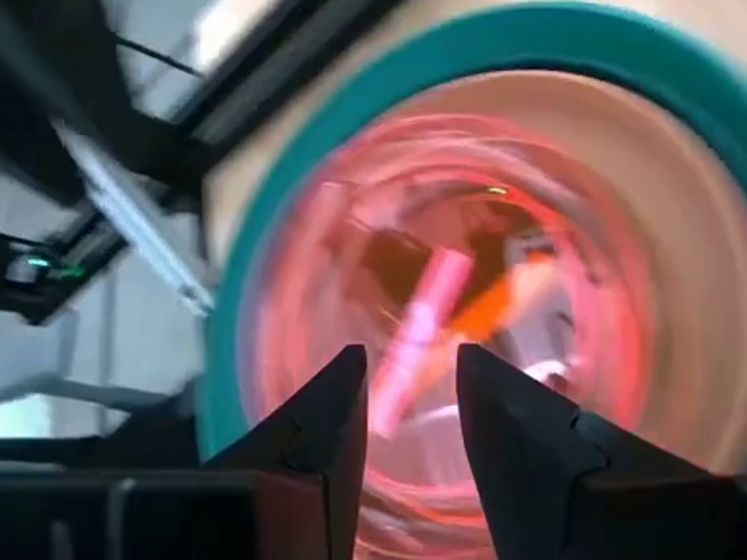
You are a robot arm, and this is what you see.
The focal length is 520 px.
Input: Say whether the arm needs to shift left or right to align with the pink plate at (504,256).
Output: right
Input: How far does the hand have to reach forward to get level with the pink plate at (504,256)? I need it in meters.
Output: ~0.075 m
